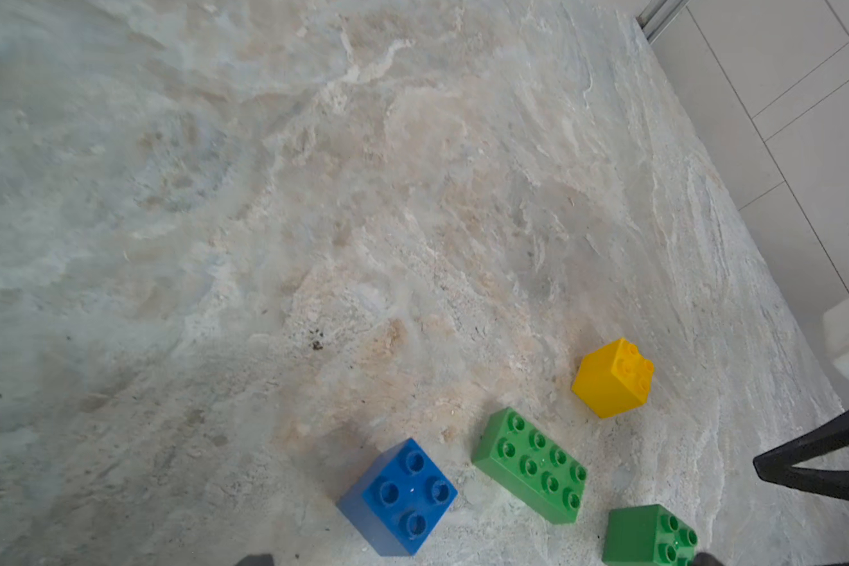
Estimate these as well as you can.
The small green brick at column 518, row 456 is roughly 3.4 centimetres across.
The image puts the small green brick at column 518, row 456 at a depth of 22.8 centimetres.
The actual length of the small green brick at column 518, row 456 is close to 6.5 centimetres.
